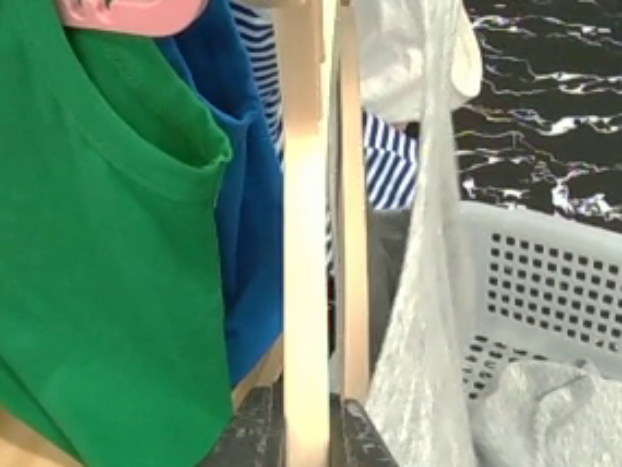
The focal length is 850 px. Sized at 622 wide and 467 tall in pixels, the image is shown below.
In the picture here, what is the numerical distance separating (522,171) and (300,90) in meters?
0.633

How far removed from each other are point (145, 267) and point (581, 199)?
1.301 ft

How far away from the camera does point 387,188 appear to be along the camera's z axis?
2.195 feet

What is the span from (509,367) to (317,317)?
472mm

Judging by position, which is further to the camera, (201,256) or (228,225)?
(228,225)

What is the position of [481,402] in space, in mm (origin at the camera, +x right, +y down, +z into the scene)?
(111, 111, 549)

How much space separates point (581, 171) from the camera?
2.392ft

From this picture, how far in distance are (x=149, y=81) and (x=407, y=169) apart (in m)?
0.296

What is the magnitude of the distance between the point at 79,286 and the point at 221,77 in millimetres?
165

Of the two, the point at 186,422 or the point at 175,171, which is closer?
the point at 175,171

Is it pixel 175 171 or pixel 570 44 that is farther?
pixel 570 44

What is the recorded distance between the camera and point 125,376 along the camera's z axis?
572 millimetres

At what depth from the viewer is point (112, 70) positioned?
40.6 centimetres

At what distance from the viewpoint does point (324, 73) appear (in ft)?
0.493

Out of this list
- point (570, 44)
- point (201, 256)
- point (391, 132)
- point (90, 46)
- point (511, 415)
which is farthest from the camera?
point (570, 44)

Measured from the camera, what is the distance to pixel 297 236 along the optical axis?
13.4 centimetres

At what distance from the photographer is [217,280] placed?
517 mm

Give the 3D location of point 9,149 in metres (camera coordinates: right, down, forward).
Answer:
(-0.160, -0.044, 0.458)

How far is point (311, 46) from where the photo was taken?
136 millimetres

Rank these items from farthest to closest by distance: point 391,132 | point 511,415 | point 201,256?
point 391,132, point 511,415, point 201,256

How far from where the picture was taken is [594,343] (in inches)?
23.78

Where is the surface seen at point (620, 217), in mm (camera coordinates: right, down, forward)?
(253, -13, 692)

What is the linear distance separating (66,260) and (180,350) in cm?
8.8
